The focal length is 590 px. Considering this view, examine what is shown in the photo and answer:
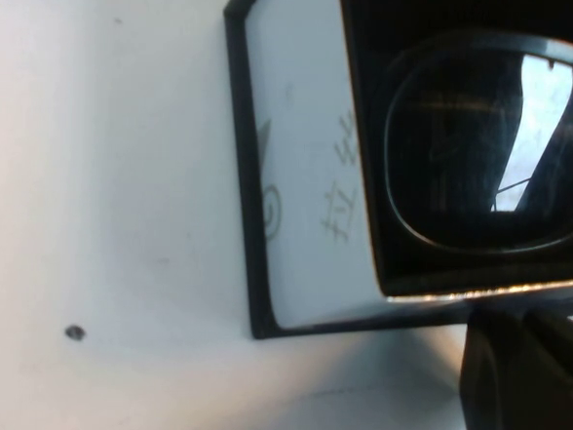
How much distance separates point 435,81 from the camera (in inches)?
4.21

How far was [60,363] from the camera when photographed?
95 mm

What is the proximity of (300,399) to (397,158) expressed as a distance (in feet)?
0.156

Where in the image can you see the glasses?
[489, 144]

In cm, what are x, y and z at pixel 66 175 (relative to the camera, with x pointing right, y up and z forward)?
(-3.8, 0.7, 10.4)

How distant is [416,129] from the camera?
10.6 centimetres

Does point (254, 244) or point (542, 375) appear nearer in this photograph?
point (542, 375)

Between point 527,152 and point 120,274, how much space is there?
0.077 meters

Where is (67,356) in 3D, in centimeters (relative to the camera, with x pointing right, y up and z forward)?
(-3.5, -2.3, 9.6)

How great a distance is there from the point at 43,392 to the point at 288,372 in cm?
4.2

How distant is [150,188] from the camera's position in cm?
10.9

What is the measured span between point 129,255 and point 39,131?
2.7cm

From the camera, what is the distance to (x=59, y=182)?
10.3 cm

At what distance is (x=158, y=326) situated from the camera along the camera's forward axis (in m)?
0.103

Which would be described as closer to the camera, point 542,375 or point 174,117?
point 542,375

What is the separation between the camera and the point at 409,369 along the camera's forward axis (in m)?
0.120

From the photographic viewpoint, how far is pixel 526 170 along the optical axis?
0.361ft
